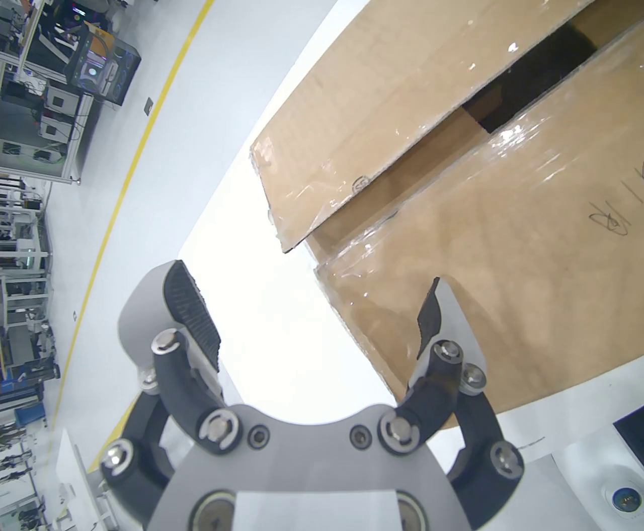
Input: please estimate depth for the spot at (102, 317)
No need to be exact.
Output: approximately 218 cm
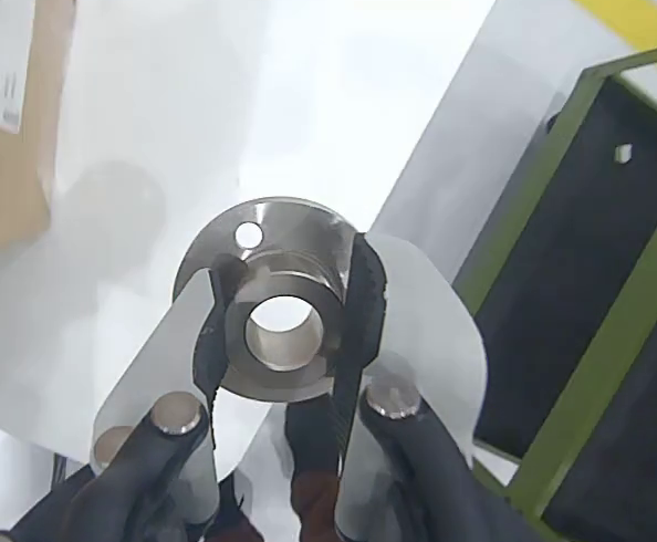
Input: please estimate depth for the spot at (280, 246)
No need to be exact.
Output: approximately 14 cm
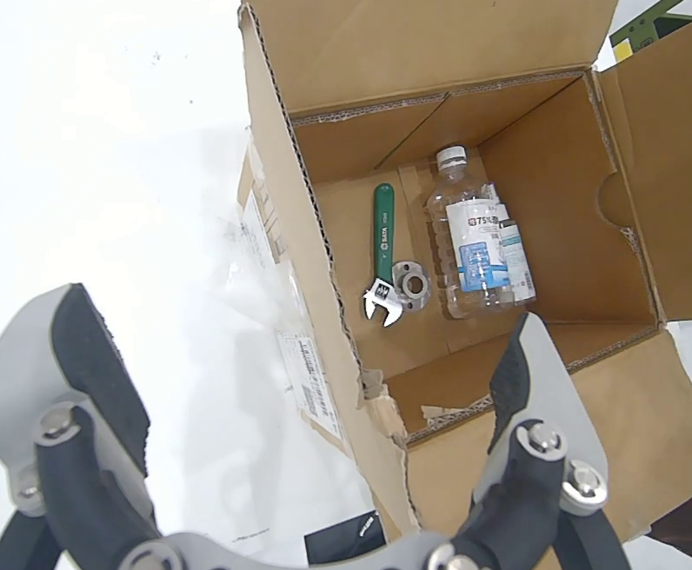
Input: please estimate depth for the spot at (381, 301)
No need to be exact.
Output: approximately 45 cm
